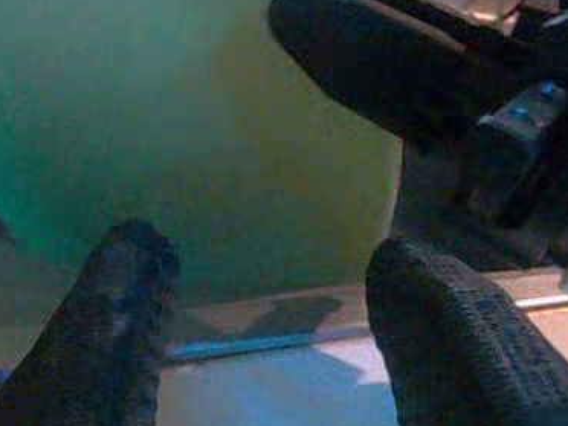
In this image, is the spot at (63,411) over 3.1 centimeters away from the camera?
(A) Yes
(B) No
A
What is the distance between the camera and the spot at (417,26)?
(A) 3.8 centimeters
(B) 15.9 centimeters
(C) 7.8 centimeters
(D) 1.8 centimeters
B
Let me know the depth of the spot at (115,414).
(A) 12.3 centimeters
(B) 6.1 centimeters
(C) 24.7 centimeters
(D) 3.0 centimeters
B
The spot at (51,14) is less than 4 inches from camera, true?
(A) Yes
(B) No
B
